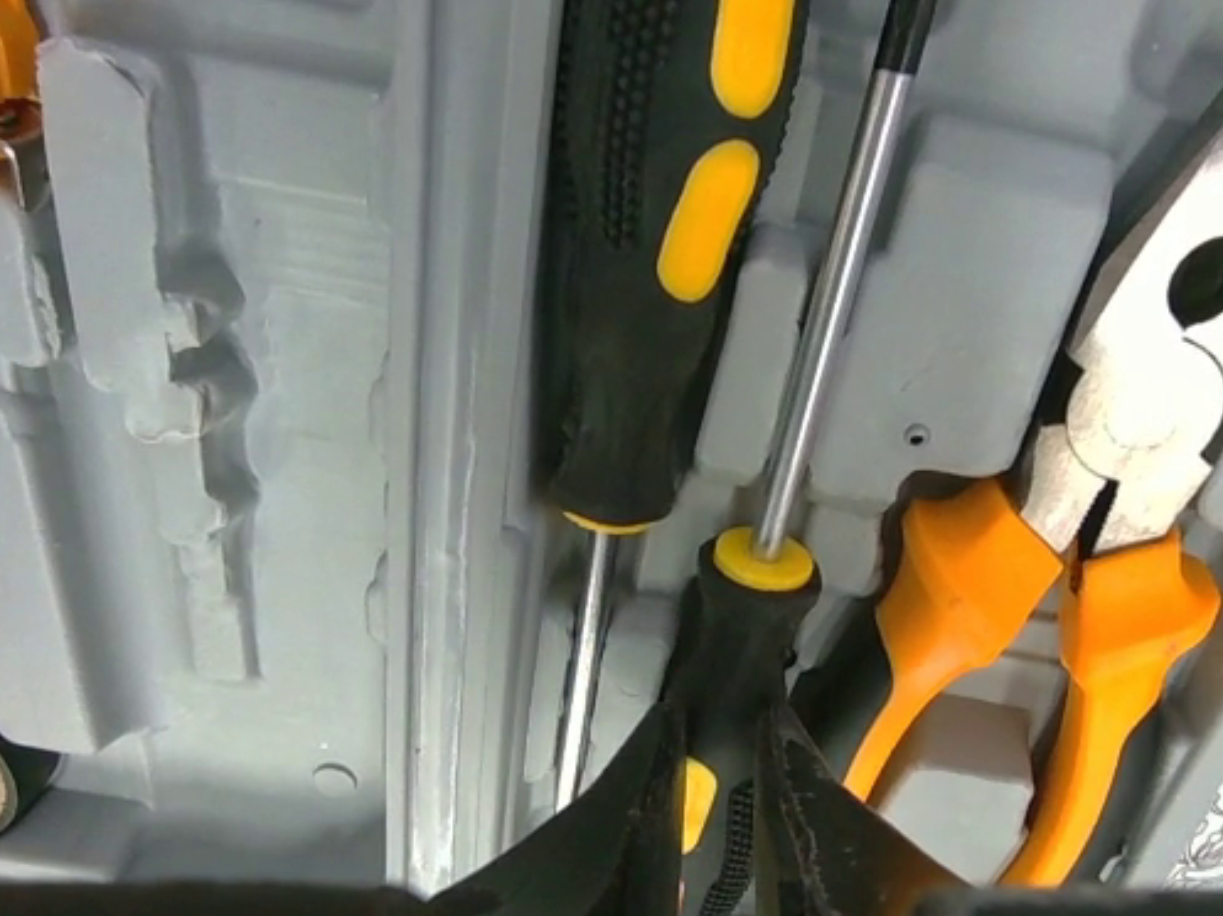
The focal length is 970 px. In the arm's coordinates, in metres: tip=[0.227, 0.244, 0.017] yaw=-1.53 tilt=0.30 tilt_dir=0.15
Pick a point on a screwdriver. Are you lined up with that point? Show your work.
Screwdriver: pixel (673, 89)
Going straight down, the gripper lands at: (718, 720)
Gap right in the picture ≈ -0.004 m
Gap up in the picture ≈ 0.087 m
Picture right, in the arm's axes = (cos(yaw), sin(yaw)) = (cos(-1.53), sin(-1.53)) = (0.041, -0.999)
Picture up, in the arm's axes = (-sin(yaw), cos(yaw)) = (0.999, 0.041)
Move = gap right × picture right + gap up × picture up = -0.004 × (0.041, -0.999) + 0.087 × (0.999, 0.041) = (0.087, 0.008) m
Target = tip + move = (0.227, 0.244) + (0.087, 0.008) = (0.314, 0.252) m
Distance to move = √(0.087² + 0.008²) = 0.087 m
Lined up (within 0.02 m)? 0.087 ≥ 0.02, so no
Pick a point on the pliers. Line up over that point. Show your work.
Pliers: pixel (1170, 336)
Going straight down, the gripper lands at: (718, 720)
Gap right in the picture ≈ 0.058 m
Gap up in the picture ≈ 0.058 m
Picture right, in the arm's axes = (cos(yaw), sin(yaw)) = (cos(-1.53), sin(-1.53)) = (0.041, -0.999)
Picture up, in the arm's axes = (-sin(yaw), cos(yaw)) = (0.999, 0.041)
Move = gap right × picture right + gap up × picture up = 0.058 × (0.041, -0.999) + 0.058 × (0.999, 0.041) = (0.060, -0.056) m
Target = tip + move = (0.227, 0.244) + (0.060, -0.056) = (0.287, 0.188) m
Distance to move = √(0.060² + (-0.056)²) = 0.082 m
Lined up before the move (within 0.02 m)? 0.082 ≥ 0.02, so no
